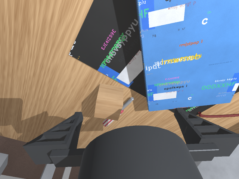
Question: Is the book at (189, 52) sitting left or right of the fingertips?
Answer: right

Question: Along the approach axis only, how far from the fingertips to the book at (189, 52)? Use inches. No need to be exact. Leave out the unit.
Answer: 3

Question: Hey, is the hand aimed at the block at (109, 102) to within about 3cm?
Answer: no

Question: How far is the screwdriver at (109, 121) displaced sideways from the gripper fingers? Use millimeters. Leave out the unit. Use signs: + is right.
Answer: -32

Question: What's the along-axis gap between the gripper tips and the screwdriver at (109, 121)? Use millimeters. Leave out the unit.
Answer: 129

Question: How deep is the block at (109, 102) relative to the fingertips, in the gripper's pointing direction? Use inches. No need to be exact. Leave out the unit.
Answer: 3

